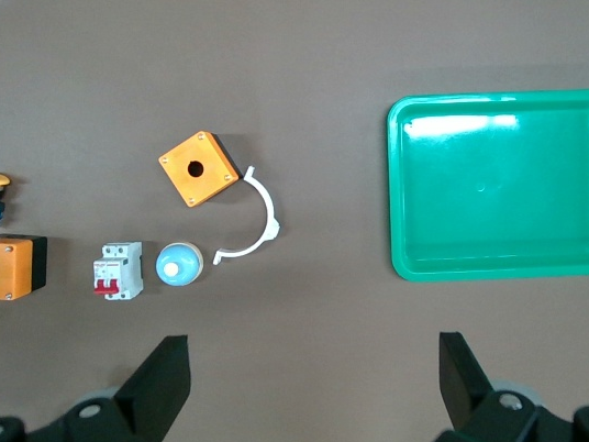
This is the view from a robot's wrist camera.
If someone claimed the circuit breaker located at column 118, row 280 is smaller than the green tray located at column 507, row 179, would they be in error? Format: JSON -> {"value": "no"}
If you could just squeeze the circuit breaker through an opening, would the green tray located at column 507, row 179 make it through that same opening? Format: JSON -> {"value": "no"}
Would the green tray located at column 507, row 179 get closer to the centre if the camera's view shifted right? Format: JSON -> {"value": "yes"}
